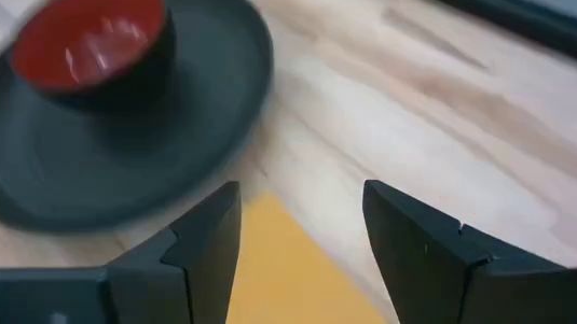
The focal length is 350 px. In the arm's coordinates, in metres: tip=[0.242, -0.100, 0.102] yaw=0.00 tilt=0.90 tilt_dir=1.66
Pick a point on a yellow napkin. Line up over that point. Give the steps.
Yellow napkin: at (293, 289)
Spot straight below the gripper: (309, 260)
Offset right in the image ≈ -0.009 m
Offset up in the image ≈ -0.015 m
Image right, in the arm's axes = (cos(yaw), sin(yaw)) = (cos(0.00), sin(0.00)) = (1.000, 0.000)
Image up, in the arm's axes = (-sin(yaw), cos(yaw)) = (0.000, 1.000)
Move = offset right × image right + offset up × image up = -0.009 × (1.000, 0.000) + (-0.015) × (0.000, 1.000) = (-0.009, -0.015) m
Goal = tip + move = (0.242, -0.100) + (-0.009, -0.015) = (0.233, -0.115) m
Distance to move = √((-0.009)² + (-0.015)²) = 0.017 m
Lined up before moving (within 0.02 m)? 0.017 < 0.02, so yes
